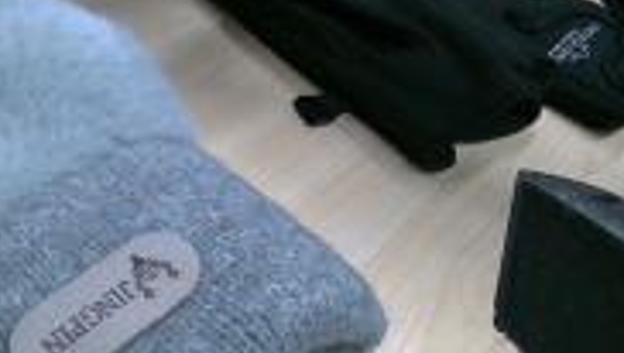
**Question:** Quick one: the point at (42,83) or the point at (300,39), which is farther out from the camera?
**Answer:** point at (300,39)

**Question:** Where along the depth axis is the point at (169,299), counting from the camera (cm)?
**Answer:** 14

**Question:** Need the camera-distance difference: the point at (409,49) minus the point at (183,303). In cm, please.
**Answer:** 19

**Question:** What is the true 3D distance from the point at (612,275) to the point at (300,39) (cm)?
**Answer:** 23

